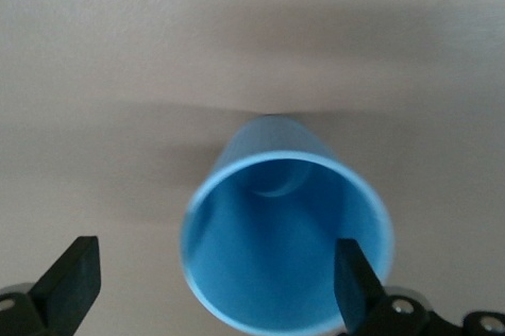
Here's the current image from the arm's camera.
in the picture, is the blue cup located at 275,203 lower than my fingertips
No.
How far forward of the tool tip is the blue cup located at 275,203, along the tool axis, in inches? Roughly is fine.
4 inches or so.
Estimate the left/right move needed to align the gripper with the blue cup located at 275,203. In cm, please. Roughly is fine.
Best guess: 3 centimetres right.
